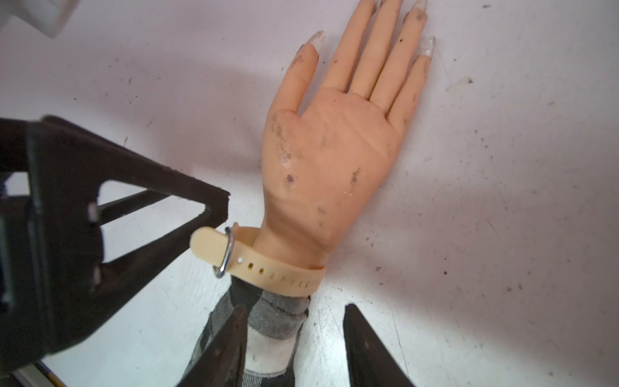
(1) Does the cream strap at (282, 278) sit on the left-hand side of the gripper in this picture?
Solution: Yep.
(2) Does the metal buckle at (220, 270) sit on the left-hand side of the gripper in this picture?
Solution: Yep.
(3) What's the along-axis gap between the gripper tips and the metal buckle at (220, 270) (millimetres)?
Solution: 17
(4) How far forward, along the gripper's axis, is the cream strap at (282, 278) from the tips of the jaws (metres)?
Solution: 0.022
